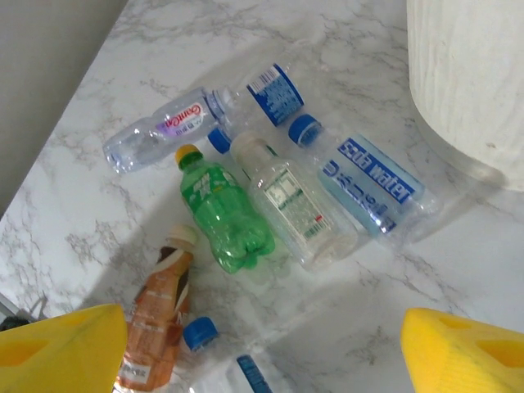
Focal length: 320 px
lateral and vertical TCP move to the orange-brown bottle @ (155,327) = 0.102 metres left and 0.164 metres down
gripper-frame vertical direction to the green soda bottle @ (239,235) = down
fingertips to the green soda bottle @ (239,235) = 0.213 metres
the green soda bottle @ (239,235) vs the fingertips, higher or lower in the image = higher
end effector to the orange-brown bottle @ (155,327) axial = 0.154 metres
